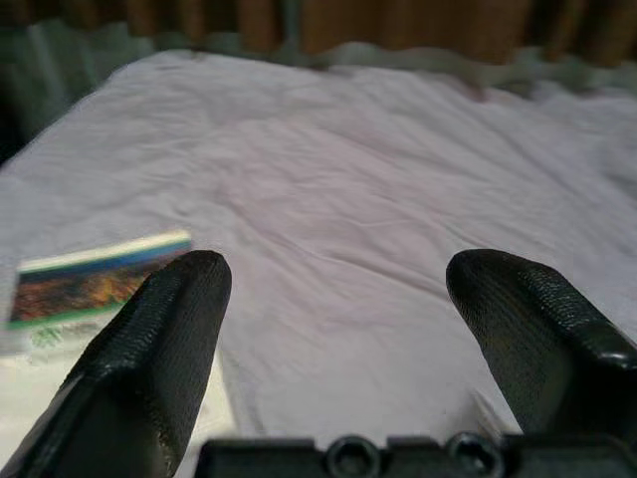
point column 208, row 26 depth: 95.3 centimeters
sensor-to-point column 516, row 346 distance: 7.4 centimeters
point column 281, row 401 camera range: 38.2 centimeters
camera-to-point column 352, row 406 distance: 38.4 centimeters
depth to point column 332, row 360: 41.8 centimeters
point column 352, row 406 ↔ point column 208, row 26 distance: 91.8 centimeters
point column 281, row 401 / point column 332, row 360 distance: 6.7 centimeters
